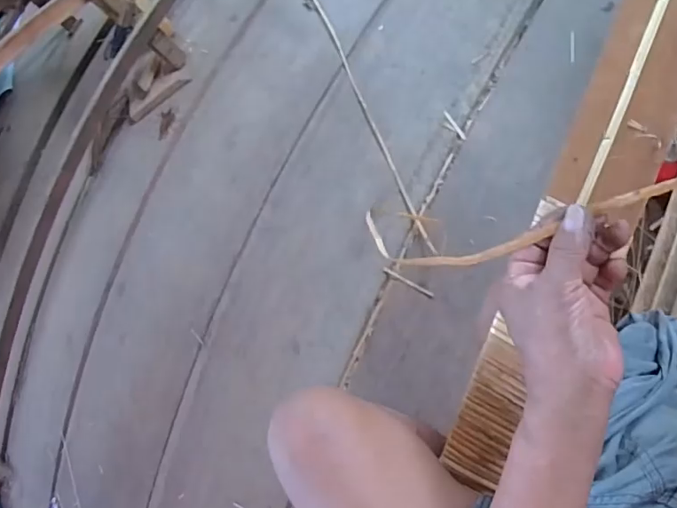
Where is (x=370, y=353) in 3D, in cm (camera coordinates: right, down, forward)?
(5.3, 17.1, 93.2)

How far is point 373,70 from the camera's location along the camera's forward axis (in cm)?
108.3

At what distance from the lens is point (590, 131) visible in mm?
380

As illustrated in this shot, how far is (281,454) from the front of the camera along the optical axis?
41.0 cm

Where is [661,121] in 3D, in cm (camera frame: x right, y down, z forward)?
(23.3, -10.4, 34.6)

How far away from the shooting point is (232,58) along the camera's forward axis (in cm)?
121.9

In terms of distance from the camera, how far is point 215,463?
987mm

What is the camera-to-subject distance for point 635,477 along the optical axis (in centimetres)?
34.2

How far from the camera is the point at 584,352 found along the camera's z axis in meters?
0.280

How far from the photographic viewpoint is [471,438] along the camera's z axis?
45.2 cm

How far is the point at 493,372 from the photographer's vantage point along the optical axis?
435 millimetres

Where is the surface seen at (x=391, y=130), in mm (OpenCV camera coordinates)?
(94, -236, 1033)
